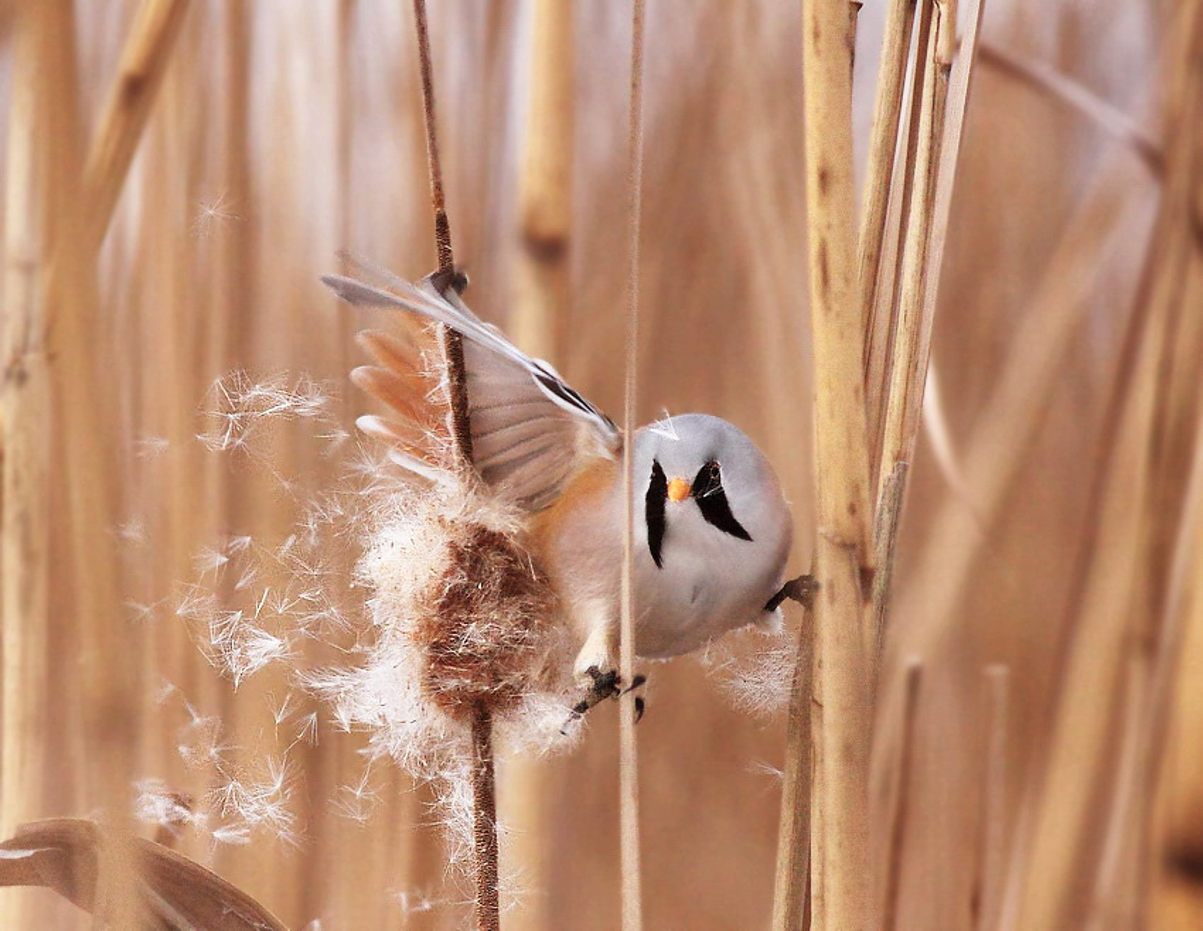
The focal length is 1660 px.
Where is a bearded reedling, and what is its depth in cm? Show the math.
Location: (580, 486)
Edges: (326, 282), (776, 621)
Apparent size = √((776 - 326)² + (621 - 282)²) = 563 px
Physical size ≈ 9.6 cm
Depth = focal length × physical size / apparent size = 1660 × 9.6 / 563 = 28.3 cm
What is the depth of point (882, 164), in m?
0.25
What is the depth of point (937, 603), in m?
0.39
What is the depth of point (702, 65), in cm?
40.2
